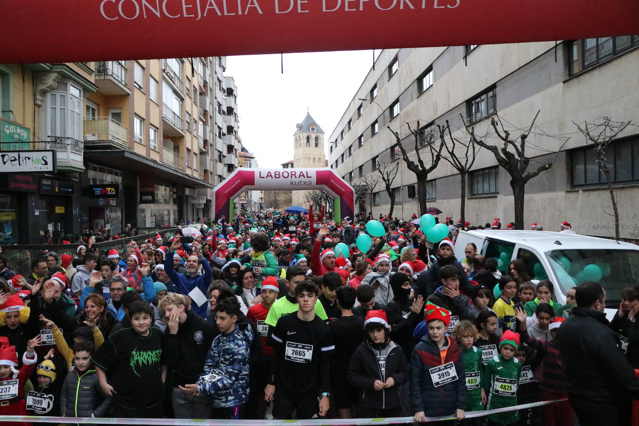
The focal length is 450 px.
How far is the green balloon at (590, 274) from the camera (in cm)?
585.2
